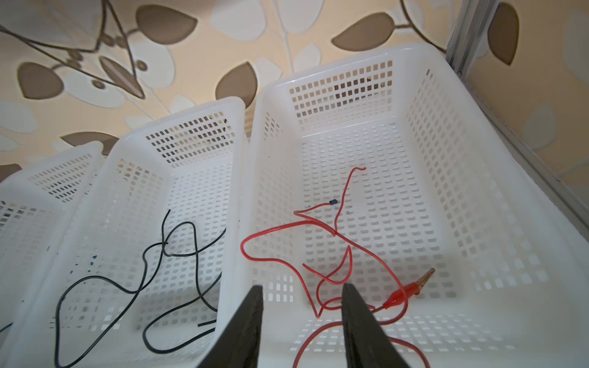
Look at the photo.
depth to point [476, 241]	21.3 centimeters
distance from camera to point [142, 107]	40.3 centimeters
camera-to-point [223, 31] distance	32.6 centimeters
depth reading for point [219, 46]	34.2 centimeters
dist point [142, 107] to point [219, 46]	20.0 centimeters
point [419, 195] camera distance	28.8 centimeters
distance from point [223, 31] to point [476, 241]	42.9 centimeters
